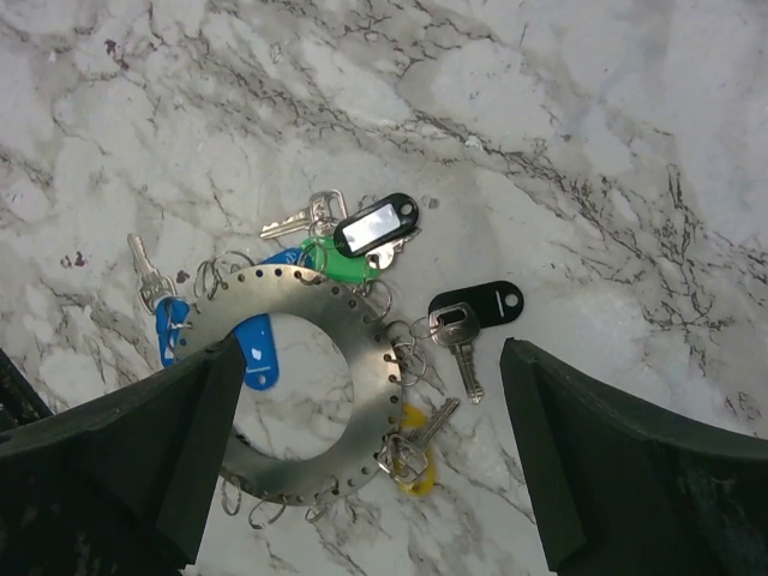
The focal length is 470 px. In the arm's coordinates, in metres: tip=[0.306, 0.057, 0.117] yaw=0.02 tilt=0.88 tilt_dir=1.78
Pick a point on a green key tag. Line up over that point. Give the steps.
Green key tag: pixel (342, 269)
Going straight down, the gripper lands at: (423, 326)
Offset right in the image ≈ -0.044 m
Offset up in the image ≈ 0.031 m
Image right, in the arm's axes = (cos(yaw), sin(yaw)) = (cos(0.02), sin(0.02)) = (1.000, 0.020)
Image up, in the arm's axes = (-sin(yaw), cos(yaw)) = (-0.020, 1.000)
Move = offset right × image right + offset up × image up = -0.044 × (1.000, 0.020) + 0.031 × (-0.020, 1.000) = (-0.045, 0.030) m
Goal = tip + move = (0.306, 0.057) + (-0.045, 0.030) = (0.261, 0.087) m
Distance to move = √((-0.045)² + 0.030²) = 0.054 m
Already lined up (within 0.02 m)? 0.054 ≥ 0.02, so no
